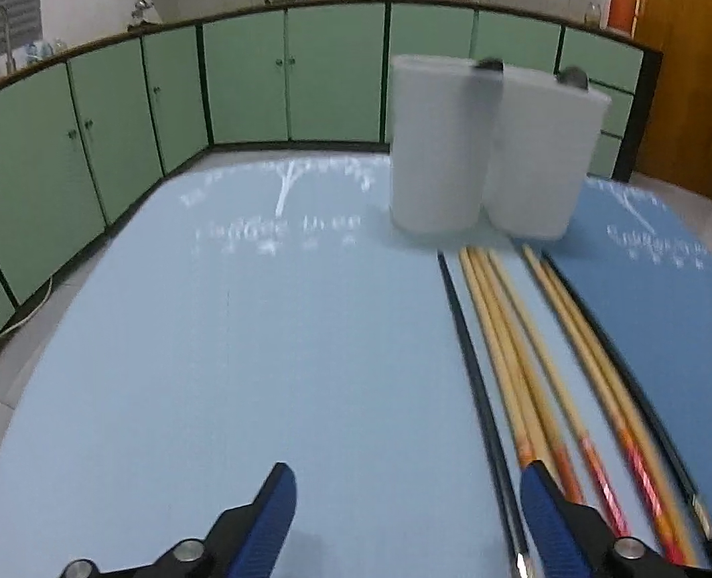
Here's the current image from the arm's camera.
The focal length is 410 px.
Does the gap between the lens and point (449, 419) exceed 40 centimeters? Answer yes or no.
no
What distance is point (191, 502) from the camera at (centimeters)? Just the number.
14.3
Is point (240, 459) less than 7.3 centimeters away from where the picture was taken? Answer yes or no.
no
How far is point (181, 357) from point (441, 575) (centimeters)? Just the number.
16.8
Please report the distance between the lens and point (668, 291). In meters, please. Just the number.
0.249
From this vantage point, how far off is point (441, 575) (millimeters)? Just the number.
117
